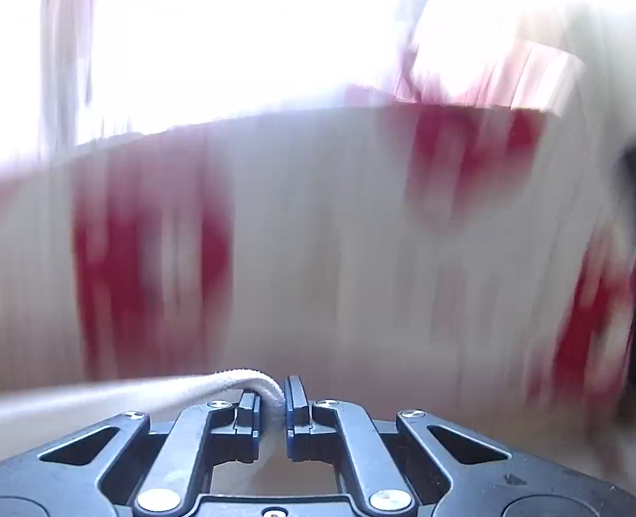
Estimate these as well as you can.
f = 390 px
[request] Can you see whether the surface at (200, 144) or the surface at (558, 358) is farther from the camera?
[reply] The farther one is the surface at (558, 358).
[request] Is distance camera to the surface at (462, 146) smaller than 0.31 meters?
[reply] nope
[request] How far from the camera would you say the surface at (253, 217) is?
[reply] The surface at (253, 217) sits about 0.437 meters away.
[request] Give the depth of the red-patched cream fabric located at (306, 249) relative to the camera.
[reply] Depth: 0.445 meters.
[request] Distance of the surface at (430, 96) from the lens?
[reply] Close to 0.424 meters.
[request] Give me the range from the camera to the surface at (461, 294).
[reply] Its depth is about 0.463 meters.
